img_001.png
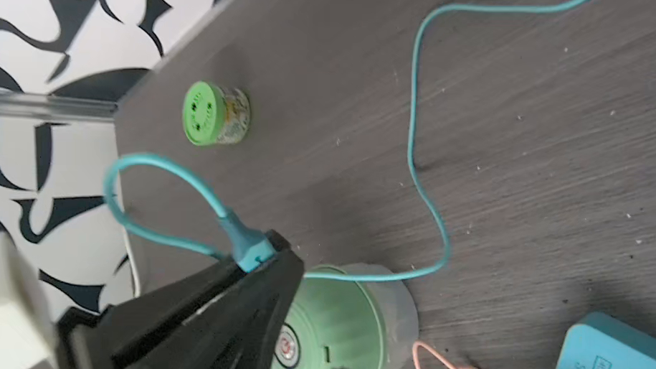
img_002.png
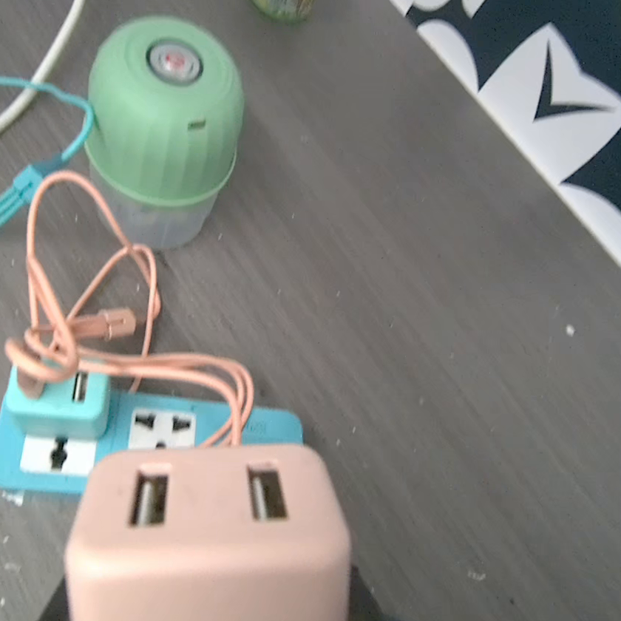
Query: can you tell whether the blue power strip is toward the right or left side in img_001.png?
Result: right
